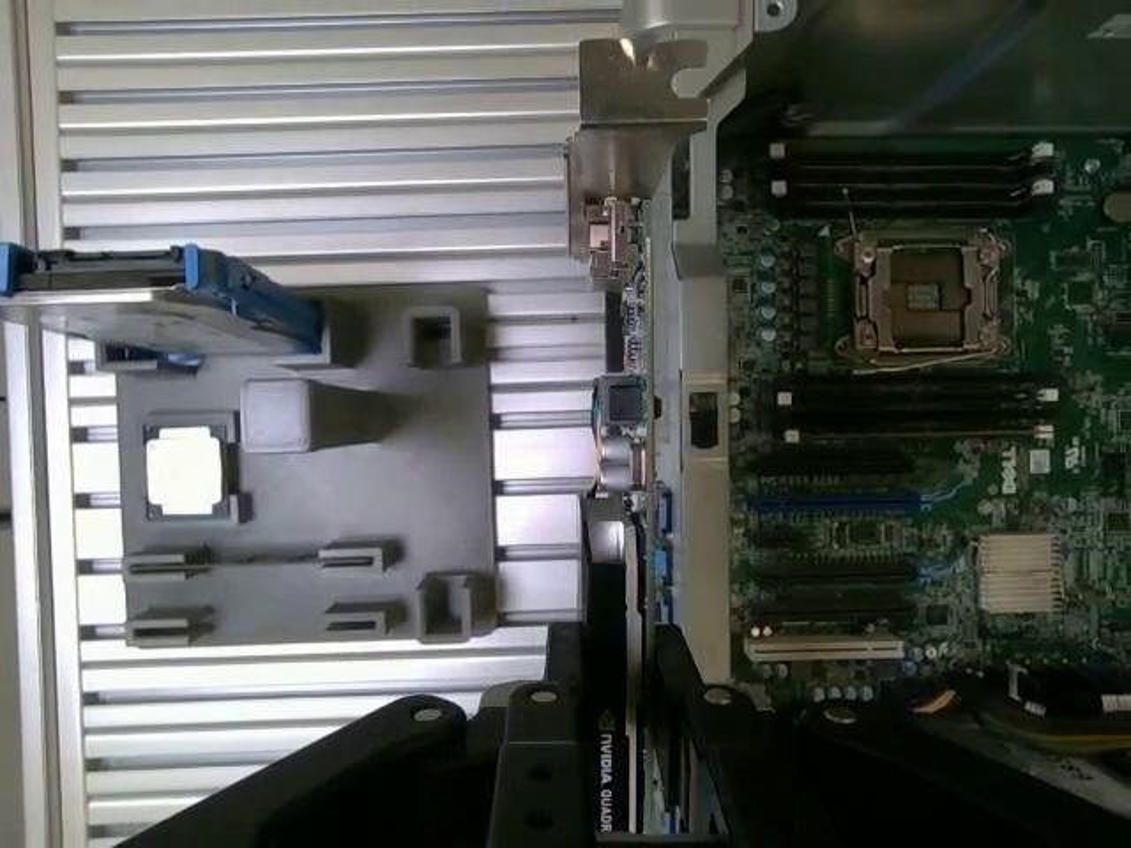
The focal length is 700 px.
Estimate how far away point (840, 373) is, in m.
0.392
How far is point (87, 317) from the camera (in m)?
0.285
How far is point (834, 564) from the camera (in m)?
0.395
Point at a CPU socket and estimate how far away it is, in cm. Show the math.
Location: (925, 283)
Opposite edges: (856, 297), (998, 295)
Size in the image = √((998 − 856)² + (297 − 295)²) = 142 px
Actual size ≈ 8.1 cm
Distance = focal length × actual size / size in the image = 700 × 8.1 / 142 = 39.9 cm
